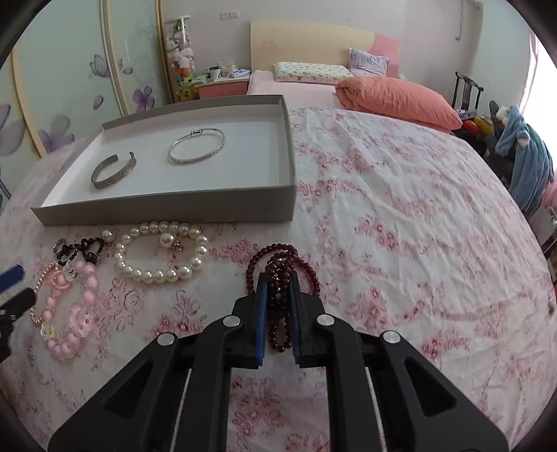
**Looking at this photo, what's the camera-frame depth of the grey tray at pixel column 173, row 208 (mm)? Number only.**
141

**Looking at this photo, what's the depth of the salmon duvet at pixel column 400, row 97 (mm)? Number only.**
819

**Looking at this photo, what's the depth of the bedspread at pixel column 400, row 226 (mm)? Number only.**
158

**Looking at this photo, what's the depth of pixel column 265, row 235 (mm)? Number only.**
152

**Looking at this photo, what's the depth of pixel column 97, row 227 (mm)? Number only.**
154

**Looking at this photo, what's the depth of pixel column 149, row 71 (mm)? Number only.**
1279

